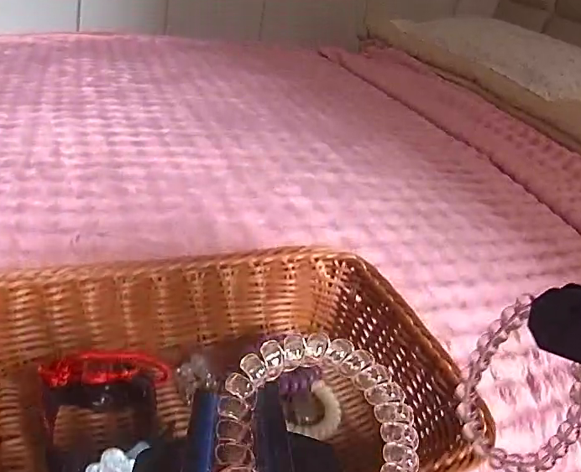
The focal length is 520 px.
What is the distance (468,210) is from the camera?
2.165 ft

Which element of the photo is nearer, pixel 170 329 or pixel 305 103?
pixel 170 329

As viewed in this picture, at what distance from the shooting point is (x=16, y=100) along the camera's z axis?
0.704m

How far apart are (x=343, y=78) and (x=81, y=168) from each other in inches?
31.36

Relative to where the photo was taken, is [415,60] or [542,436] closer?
[542,436]

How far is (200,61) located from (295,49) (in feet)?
1.400

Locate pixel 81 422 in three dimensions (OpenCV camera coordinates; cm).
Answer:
(-11.4, 10.2, 25.3)

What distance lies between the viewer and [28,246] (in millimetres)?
400

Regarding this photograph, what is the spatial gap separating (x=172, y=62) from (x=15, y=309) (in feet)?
2.803

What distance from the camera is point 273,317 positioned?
36.5 cm

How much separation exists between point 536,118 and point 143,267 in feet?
3.243

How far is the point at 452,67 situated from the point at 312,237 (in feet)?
3.246

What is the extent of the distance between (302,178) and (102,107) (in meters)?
0.332

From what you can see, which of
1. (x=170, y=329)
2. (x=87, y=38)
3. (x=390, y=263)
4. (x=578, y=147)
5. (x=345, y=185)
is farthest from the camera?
(x=87, y=38)

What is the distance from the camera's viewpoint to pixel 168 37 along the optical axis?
1265 millimetres

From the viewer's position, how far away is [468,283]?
0.502m

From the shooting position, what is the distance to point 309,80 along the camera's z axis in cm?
109.1

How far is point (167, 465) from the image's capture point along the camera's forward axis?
0.277 feet

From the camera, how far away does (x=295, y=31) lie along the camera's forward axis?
2.140 metres

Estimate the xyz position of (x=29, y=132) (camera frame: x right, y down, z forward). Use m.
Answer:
(-0.335, -0.142, 0.603)

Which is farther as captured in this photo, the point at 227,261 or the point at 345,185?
the point at 345,185

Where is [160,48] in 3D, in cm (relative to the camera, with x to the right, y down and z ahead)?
(-29.5, -44.7, 113.4)

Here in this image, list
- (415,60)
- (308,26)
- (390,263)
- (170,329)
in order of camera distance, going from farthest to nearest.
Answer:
(308,26) → (415,60) → (390,263) → (170,329)
